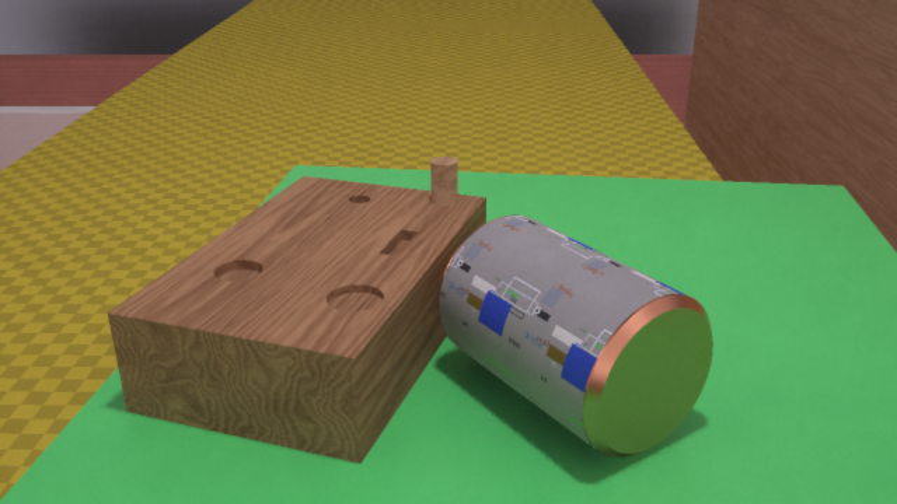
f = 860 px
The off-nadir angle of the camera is 65 degrees.
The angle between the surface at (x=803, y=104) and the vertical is 0 degrees.
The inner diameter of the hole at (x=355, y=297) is 1.0 inches.
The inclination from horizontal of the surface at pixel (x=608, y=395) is 89 degrees.
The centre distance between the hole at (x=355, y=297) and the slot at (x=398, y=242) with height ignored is 2.4 inches.
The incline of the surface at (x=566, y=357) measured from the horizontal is 67 degrees.
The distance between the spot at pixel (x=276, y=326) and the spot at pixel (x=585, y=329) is 5.1 inches.
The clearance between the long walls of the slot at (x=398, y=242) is 0.4 inches.
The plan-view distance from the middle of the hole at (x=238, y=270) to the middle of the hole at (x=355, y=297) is 2.6 inches.
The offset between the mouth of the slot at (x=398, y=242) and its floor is 0.2 inches.
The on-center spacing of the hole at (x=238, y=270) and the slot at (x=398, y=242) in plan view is 3.2 inches.
